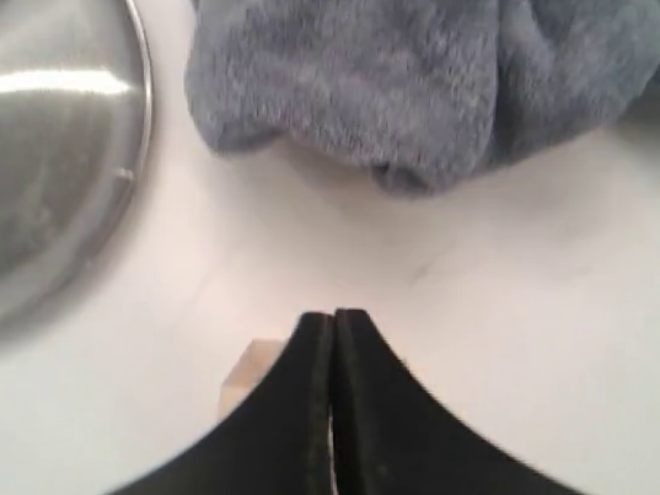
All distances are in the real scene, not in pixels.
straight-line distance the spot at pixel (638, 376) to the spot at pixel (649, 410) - 1.8 centimetres
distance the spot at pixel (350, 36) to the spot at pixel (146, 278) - 16.5 centimetres
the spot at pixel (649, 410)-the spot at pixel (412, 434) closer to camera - The spot at pixel (412, 434)
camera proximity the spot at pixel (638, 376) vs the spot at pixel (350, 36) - The spot at pixel (350, 36)
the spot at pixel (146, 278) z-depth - 30.9 centimetres
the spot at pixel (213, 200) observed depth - 30.4 centimetres
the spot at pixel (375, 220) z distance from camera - 30.1 centimetres
